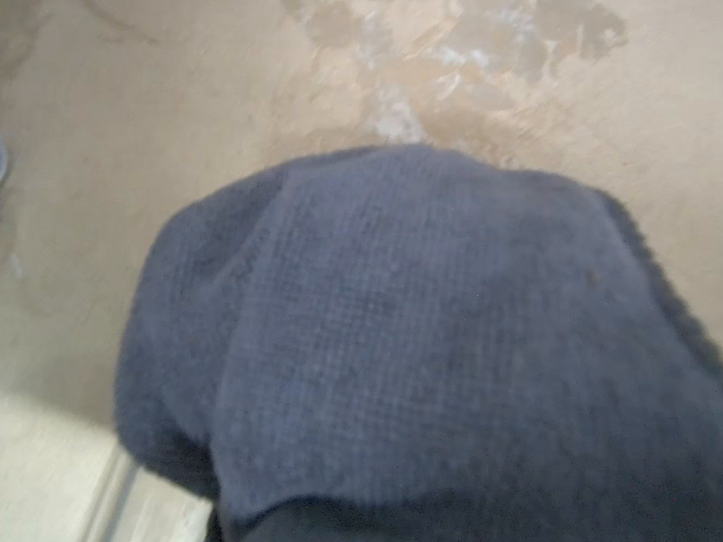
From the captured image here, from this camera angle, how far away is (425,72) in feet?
0.449

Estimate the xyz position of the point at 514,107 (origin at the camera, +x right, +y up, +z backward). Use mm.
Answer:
(55, 55, -134)

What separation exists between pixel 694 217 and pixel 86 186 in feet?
0.701

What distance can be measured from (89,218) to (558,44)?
179 millimetres

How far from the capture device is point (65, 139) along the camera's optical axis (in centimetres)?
13.4

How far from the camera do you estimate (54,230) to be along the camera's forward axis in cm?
12.9

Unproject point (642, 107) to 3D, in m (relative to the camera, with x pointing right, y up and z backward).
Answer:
(0.102, 0.055, -0.134)

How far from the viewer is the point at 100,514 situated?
0.380 ft

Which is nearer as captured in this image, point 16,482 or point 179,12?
point 16,482

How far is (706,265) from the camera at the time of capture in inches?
4.90

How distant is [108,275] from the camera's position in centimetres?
12.7

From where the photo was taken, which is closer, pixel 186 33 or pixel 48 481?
pixel 48 481

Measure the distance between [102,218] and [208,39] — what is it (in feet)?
0.238

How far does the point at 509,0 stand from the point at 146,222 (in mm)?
153

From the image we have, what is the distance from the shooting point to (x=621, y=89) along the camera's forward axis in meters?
0.135

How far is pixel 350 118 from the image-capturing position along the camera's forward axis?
13.4cm

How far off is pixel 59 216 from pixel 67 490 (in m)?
0.086

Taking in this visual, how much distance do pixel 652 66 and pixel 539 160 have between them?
55 millimetres

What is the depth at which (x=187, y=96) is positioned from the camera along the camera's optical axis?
0.448 feet

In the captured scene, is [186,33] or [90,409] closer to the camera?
[90,409]

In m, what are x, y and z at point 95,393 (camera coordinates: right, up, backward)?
(-0.089, -0.038, -0.121)
